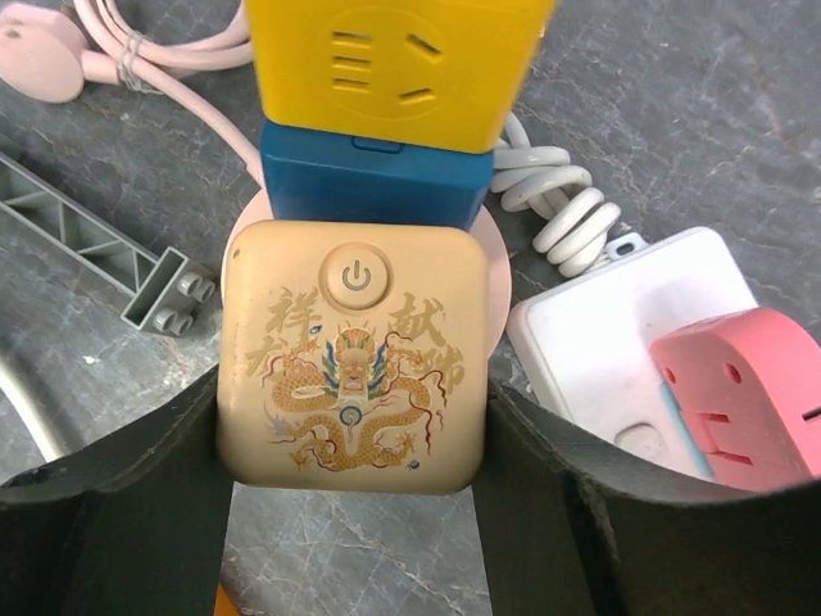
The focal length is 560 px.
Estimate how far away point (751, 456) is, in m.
0.151
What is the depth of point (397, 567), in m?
0.214
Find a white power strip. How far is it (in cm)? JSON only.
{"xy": [583, 330], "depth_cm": 19.1}
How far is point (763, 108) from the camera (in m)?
0.230
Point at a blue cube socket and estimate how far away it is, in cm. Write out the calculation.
Pixel: (340, 179)
Edges: (263, 168), (481, 199)
Size in the image = √((481 − 263)² + (199 − 168)²) = 220 px
True size ≈ 5.3 cm
Distance = focal length × true size / size in the image = 560 × 5.3 / 220 = 13.5 cm
